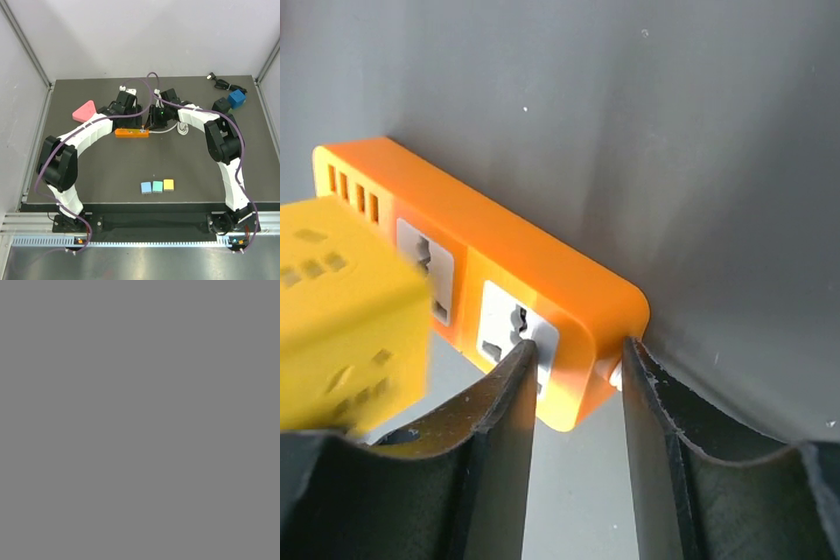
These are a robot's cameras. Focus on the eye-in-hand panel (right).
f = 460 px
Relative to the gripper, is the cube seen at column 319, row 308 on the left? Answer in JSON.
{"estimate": true}
